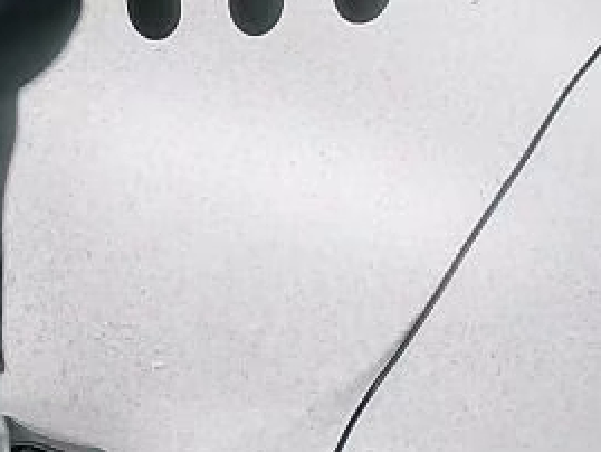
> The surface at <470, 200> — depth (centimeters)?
72.8 cm
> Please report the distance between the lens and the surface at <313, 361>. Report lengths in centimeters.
63.7 cm
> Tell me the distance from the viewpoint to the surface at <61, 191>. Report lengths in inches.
23.2 in
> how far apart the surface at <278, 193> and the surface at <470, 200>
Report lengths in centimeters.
19.3 cm
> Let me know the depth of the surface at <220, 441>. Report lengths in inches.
23.3 in
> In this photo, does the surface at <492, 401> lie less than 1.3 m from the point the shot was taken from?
yes
